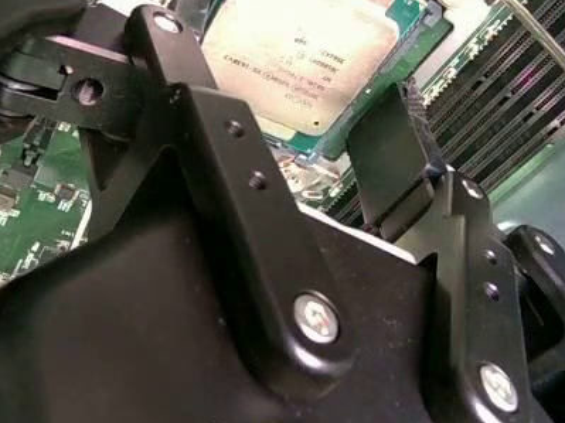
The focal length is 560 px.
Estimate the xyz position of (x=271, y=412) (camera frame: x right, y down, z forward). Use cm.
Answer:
(-0.1, 2.3, 6.5)

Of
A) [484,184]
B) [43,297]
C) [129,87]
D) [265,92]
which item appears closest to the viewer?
[43,297]

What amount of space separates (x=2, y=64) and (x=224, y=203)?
5.4 cm

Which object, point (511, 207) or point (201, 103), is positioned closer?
point (201, 103)

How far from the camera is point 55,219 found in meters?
0.183

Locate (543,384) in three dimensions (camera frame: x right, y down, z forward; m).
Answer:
(0.049, 0.033, 0.111)

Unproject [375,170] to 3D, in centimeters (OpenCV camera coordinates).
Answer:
(2.4, -1.1, 14.8)

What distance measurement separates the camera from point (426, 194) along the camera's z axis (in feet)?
0.415

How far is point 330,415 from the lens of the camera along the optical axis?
2.72 inches

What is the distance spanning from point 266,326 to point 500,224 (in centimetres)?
13.9

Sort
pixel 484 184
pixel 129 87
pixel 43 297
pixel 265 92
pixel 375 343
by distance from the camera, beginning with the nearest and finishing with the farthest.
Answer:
1. pixel 43 297
2. pixel 375 343
3. pixel 129 87
4. pixel 265 92
5. pixel 484 184

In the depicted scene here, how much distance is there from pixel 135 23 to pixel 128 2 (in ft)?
0.048

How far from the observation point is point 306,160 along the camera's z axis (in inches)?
6.50

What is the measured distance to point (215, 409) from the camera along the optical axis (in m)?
0.062

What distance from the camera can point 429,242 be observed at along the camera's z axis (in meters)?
0.114

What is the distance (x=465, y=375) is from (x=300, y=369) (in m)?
0.026

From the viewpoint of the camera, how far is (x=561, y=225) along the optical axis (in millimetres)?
167

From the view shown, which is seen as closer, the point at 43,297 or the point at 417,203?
the point at 43,297

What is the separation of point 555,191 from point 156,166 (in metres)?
0.128

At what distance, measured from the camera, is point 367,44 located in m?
0.135

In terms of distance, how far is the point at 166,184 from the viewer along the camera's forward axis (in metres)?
0.097

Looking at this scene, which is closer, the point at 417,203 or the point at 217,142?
the point at 217,142
